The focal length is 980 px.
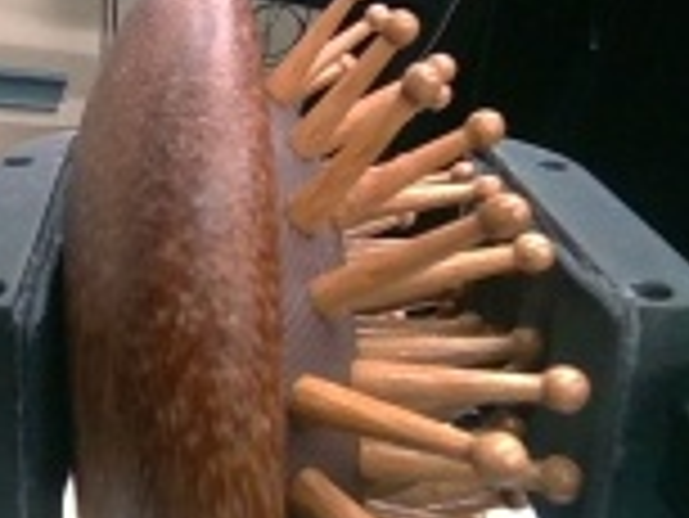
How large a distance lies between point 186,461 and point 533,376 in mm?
35

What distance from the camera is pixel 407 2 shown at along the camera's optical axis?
1359 mm

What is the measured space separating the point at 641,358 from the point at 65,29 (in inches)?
55.54

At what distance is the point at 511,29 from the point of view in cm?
141.8

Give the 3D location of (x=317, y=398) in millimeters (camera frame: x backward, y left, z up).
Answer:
(-86, 3, -12)

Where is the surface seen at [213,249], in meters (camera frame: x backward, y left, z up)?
(-0.073, 0.010, 0.001)

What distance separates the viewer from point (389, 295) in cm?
9.5

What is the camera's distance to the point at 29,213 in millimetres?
91

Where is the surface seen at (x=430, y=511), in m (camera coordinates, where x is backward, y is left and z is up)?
(-0.094, -0.007, -0.023)

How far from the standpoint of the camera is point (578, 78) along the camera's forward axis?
1.47 meters

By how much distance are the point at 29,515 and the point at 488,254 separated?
4.7 centimetres

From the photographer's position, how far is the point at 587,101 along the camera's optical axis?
1461mm

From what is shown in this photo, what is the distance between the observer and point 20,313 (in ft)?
0.25

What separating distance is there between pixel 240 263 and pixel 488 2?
1.35 metres

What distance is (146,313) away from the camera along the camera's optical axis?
0.238ft

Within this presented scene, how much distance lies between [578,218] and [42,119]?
4.789ft

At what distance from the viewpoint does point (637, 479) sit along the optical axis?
8.7 centimetres

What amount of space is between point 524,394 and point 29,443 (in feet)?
0.14
